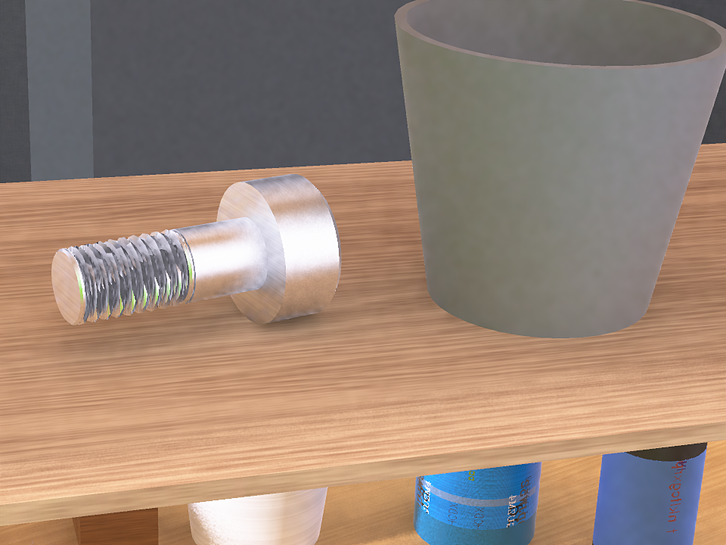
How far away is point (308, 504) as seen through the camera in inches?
27.54

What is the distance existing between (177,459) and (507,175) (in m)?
0.112

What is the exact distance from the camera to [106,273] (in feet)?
1.259

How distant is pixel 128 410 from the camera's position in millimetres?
370

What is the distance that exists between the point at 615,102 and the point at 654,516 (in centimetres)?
33.1

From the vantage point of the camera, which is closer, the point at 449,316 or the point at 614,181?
the point at 614,181

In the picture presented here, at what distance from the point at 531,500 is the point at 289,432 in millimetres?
374

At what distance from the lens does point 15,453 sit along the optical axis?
0.349 metres

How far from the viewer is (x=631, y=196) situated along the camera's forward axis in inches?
15.78

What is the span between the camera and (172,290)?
1.299 feet

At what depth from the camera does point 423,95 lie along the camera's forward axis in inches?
15.97

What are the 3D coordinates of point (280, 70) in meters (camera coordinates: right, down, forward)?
(-0.079, -0.195, 1.517)

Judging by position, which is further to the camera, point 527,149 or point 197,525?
point 197,525

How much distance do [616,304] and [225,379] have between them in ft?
0.355

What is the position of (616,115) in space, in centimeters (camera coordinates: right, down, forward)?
(6.2, -3.9, 38.6)

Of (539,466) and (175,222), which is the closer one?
(175,222)

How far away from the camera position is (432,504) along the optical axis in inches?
28.21
